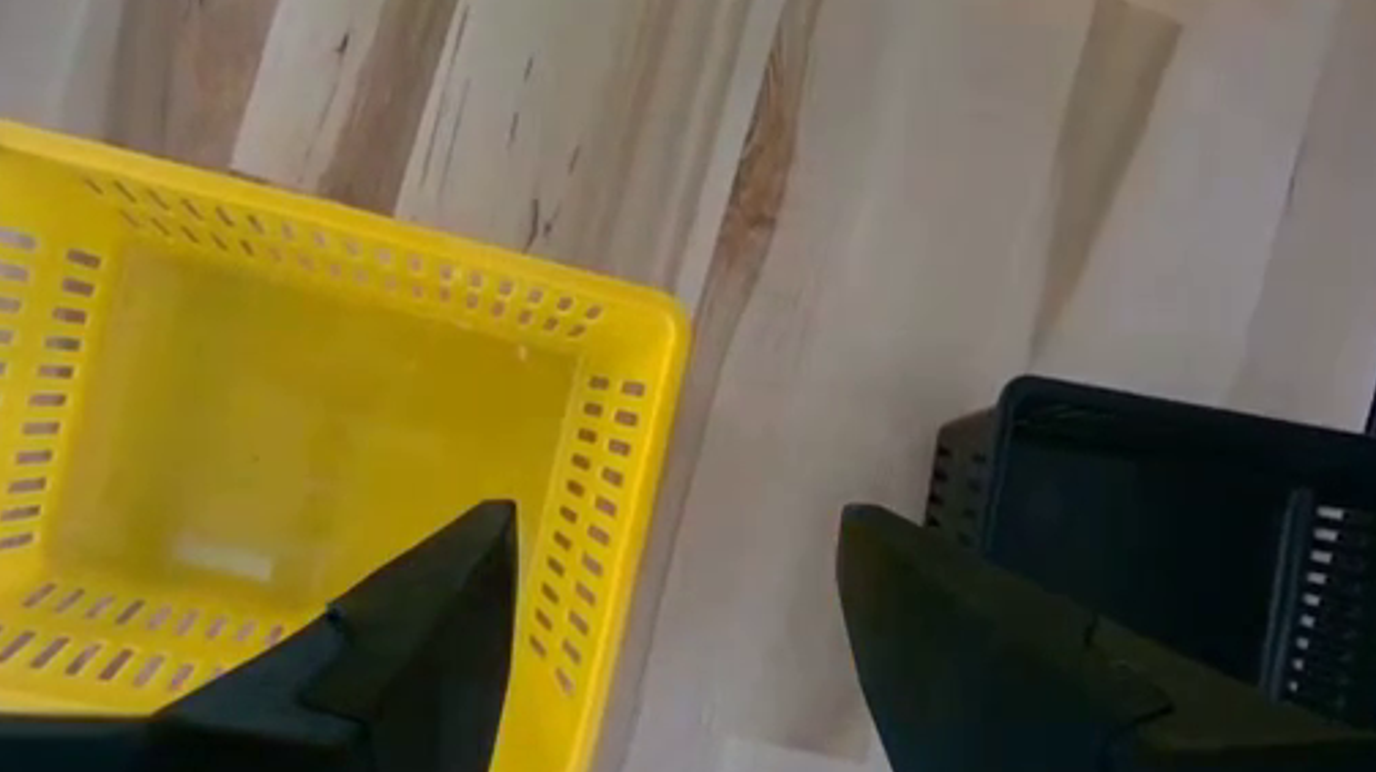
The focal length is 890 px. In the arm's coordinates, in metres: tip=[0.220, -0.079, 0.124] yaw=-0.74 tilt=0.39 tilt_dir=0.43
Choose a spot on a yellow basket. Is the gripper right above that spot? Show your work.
Yellow basket: at (244, 426)
Going straight down, the gripper lands at: (586, 471)
Offset right in the image ≈ -0.088 m
Offset up in the image ≈ 0.010 m
Image right, in the arm's axes = (cos(yaw), sin(yaw)) = (cos(-0.74), sin(-0.74)) = (0.738, -0.674)
Image up, in the arm's axes = (-sin(yaw), cos(yaw)) = (0.674, 0.738)
Move = offset right × image right + offset up × image up = -0.088 × (0.738, -0.674) + 0.010 × (0.674, 0.738) = (-0.058, 0.067) m
Goal = tip + move = (0.220, -0.079) + (-0.058, 0.067) = (0.162, -0.012) m
Length of the move = √((-0.058)² + 0.067²) = 0.089 m
Lined up (within 0.02 m)? 0.089 ≥ 0.02, so no
